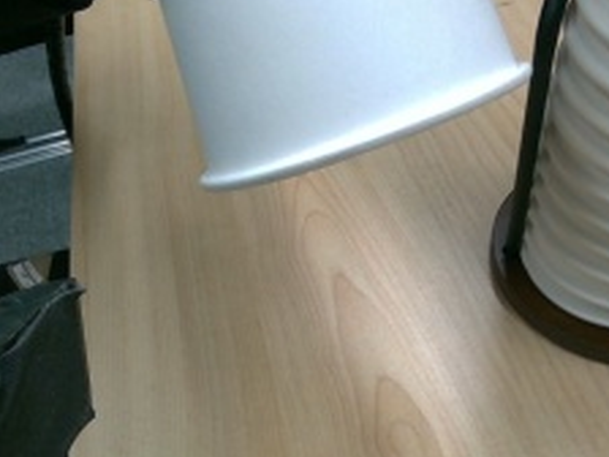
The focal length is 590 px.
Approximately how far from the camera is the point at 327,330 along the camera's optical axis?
25.6cm

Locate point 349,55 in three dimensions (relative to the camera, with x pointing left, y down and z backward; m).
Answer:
(-0.009, -0.033, -0.116)

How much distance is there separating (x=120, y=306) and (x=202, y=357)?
2.05 inches

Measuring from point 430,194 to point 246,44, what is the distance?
0.196 m

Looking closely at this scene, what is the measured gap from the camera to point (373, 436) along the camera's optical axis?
0.727 ft

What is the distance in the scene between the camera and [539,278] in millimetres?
236

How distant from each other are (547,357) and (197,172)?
20.5 centimetres

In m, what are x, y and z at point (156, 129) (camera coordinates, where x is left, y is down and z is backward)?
(0.090, -0.060, -0.366)

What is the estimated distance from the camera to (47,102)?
4.651 ft

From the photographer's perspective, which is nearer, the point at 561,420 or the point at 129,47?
the point at 561,420

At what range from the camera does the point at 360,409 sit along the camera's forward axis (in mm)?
230

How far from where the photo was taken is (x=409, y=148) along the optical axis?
0.327m

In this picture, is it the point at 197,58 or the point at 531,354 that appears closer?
the point at 197,58

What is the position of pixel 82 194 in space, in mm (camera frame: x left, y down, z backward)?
(125, -19, -335)

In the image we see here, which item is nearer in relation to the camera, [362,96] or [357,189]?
[362,96]

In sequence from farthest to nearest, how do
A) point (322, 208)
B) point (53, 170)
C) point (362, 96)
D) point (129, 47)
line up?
point (53, 170), point (129, 47), point (322, 208), point (362, 96)

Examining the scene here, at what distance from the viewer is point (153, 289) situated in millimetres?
282

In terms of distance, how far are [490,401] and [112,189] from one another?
229 millimetres

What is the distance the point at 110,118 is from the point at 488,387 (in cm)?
28.0

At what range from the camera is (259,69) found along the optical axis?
121mm

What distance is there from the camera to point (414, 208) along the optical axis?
297 mm

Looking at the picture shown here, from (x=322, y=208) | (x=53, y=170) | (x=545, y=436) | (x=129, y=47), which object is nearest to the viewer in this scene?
(x=545, y=436)

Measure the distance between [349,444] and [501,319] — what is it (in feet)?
0.276
